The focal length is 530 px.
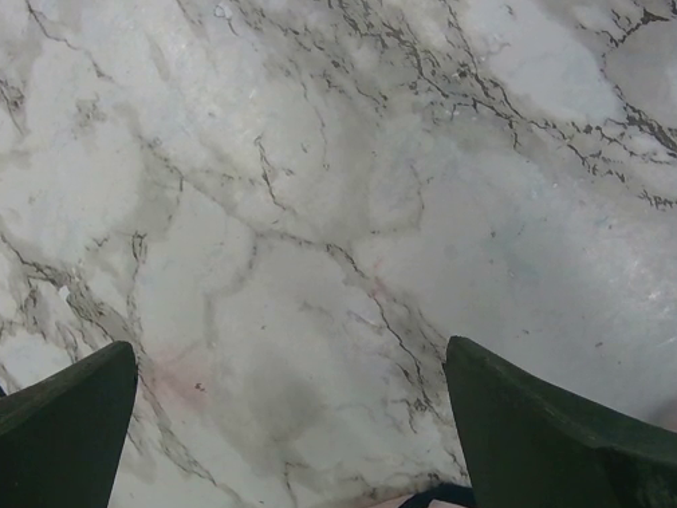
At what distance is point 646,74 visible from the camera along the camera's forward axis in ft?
0.558

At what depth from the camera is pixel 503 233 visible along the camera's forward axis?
0.617ft

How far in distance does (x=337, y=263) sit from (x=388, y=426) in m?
0.069

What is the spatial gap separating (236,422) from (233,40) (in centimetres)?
15.9

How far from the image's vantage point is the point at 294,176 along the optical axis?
20.5 cm

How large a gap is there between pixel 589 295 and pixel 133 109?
192 mm

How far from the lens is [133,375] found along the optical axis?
0.143 metres

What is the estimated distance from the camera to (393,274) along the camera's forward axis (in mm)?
201

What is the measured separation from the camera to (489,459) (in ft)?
0.367

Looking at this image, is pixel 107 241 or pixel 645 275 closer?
pixel 645 275

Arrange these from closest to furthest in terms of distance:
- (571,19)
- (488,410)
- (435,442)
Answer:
1. (488,410)
2. (571,19)
3. (435,442)

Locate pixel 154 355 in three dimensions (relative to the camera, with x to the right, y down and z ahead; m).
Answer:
(-0.085, 0.047, 0.236)

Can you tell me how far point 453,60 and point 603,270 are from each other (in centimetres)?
8.7

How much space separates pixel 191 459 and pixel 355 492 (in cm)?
8.0

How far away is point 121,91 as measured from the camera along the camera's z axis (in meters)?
0.220

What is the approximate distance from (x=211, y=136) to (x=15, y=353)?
0.523ft

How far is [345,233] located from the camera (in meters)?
0.203

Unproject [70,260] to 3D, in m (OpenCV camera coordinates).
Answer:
(-0.126, 0.003, 0.241)

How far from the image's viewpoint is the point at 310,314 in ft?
0.696

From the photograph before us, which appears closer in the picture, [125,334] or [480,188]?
[480,188]

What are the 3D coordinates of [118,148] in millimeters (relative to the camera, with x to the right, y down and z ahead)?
(-95, -46, 225)

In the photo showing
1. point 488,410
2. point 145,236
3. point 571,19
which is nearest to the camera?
point 488,410

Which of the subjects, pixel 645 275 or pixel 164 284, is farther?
pixel 164 284
